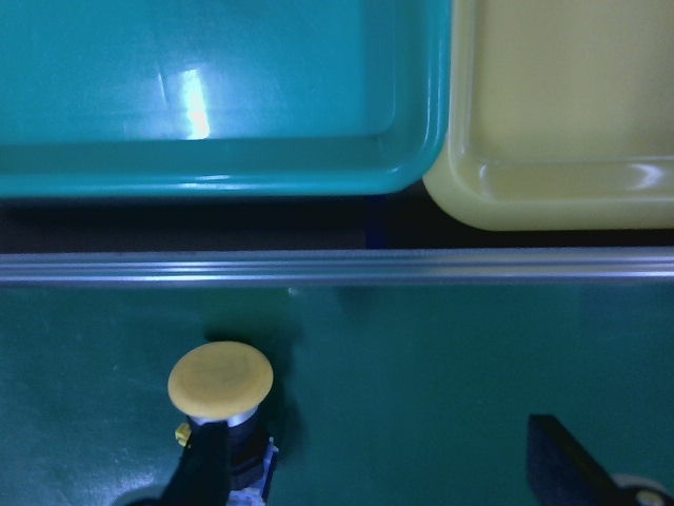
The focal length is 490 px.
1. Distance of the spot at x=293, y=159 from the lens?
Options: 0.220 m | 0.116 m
0.220 m
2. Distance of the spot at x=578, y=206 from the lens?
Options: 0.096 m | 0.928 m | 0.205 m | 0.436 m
0.205 m
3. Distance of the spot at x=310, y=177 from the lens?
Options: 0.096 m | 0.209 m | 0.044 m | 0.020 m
0.209 m
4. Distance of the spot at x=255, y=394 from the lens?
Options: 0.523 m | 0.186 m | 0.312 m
0.186 m
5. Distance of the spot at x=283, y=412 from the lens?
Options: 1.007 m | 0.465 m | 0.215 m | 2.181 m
0.215 m
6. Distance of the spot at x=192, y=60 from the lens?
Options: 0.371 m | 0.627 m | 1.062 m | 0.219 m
0.219 m
